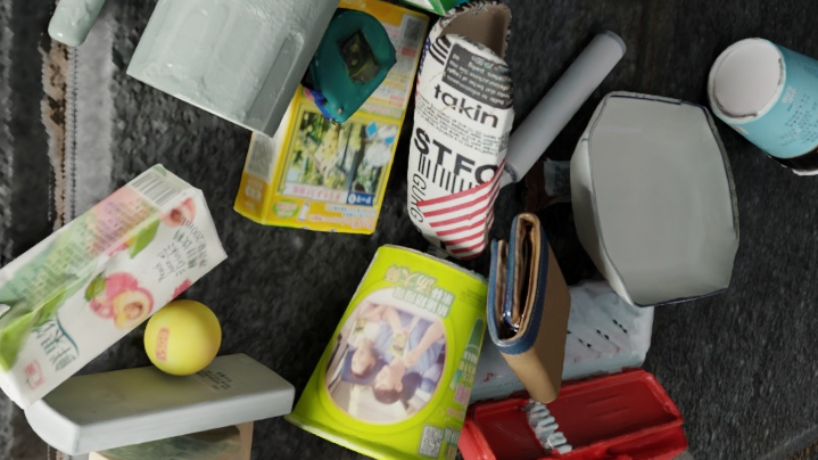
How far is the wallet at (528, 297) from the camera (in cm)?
68.3
